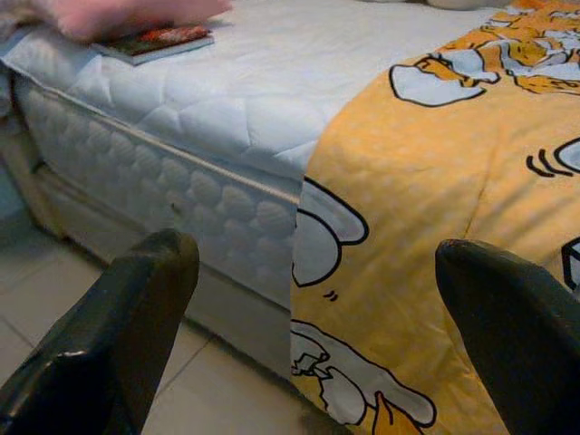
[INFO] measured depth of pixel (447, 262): 97 millimeters
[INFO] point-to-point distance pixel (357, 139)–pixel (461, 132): 115 millimeters
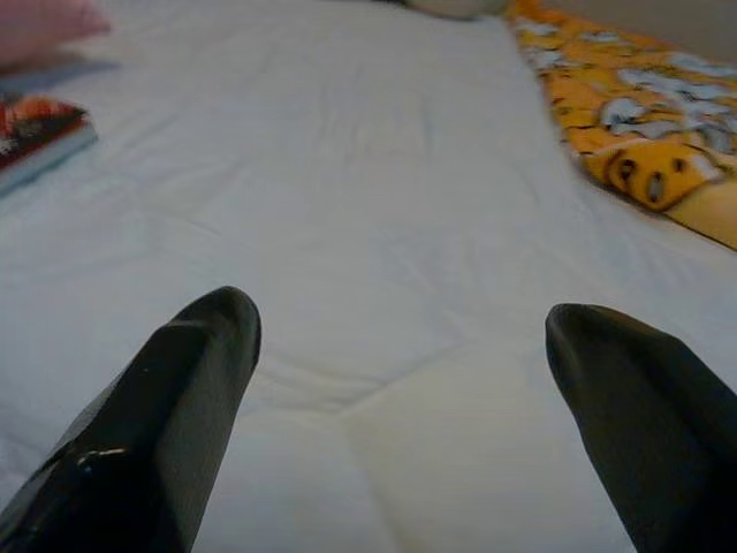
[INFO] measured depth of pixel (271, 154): 392 millimeters
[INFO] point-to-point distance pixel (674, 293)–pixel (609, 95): 423 millimeters
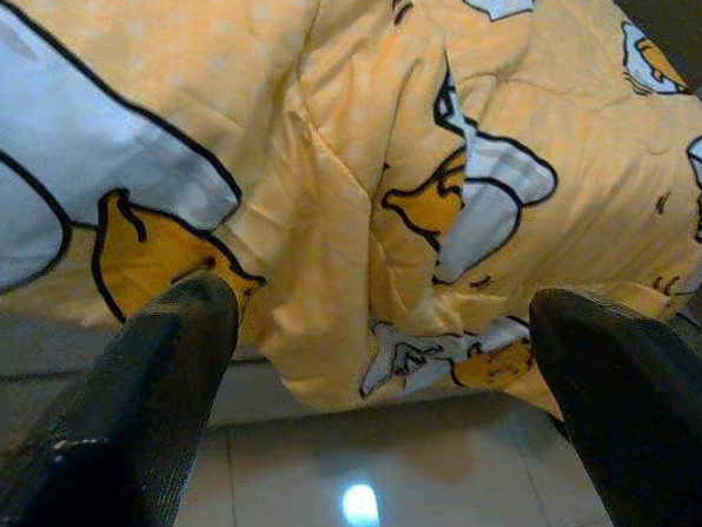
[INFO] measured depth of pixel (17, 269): 315 millimeters
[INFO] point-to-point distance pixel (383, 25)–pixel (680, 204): 392 millimeters
